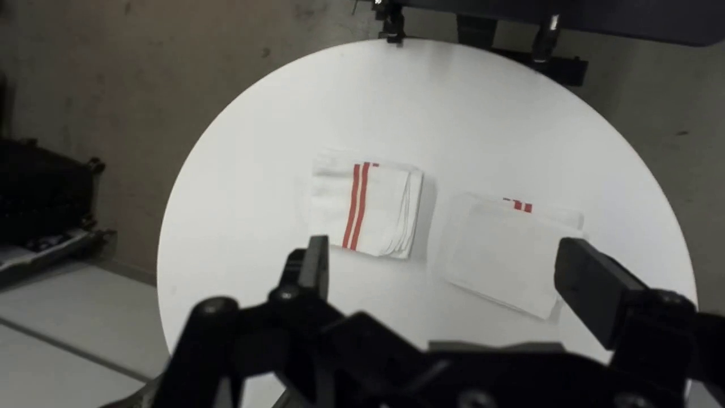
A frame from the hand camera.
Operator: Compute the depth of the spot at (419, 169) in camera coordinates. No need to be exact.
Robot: 0.64m.
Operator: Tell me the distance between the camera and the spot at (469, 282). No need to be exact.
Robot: 0.67m.
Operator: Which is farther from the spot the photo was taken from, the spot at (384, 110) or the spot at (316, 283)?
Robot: The spot at (384, 110).
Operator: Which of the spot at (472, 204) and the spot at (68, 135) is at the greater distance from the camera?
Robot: The spot at (68, 135).
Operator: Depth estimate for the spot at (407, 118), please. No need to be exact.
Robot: 0.67m.
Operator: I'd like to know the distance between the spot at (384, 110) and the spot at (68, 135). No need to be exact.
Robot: 1.92m.
